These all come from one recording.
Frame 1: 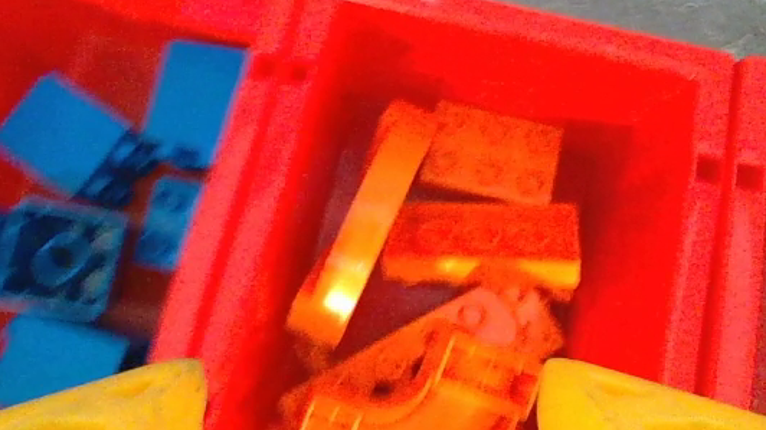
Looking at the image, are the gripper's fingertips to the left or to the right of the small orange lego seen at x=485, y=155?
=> Left
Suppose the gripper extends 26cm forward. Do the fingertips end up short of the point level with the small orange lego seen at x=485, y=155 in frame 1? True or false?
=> False
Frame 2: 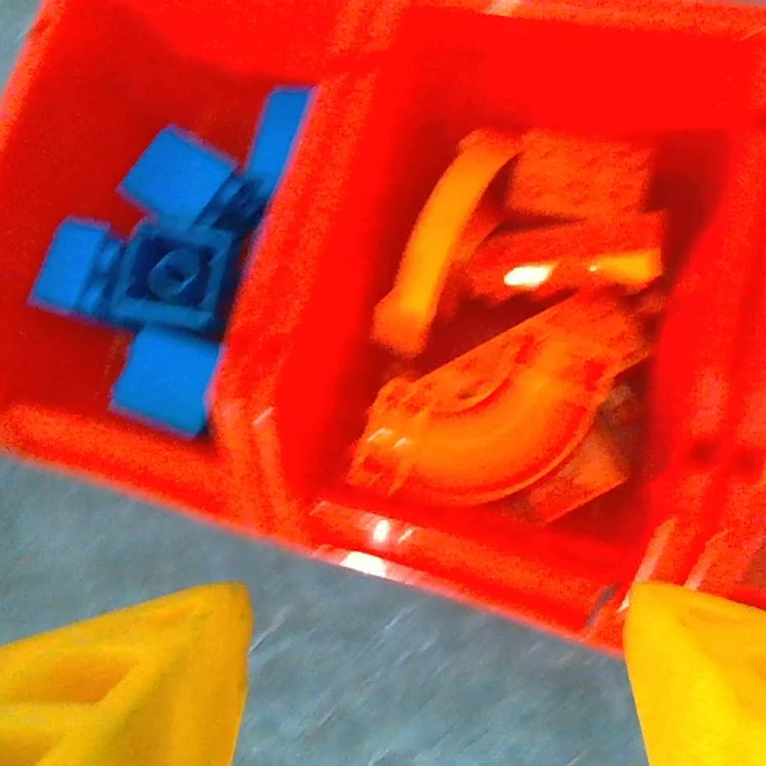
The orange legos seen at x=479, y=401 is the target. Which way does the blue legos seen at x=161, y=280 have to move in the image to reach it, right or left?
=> Right
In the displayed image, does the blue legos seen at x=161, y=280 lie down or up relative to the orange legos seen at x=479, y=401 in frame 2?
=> Up
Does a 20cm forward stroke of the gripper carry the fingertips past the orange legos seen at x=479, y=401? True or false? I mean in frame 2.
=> True
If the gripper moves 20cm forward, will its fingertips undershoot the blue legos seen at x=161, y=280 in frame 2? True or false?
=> False
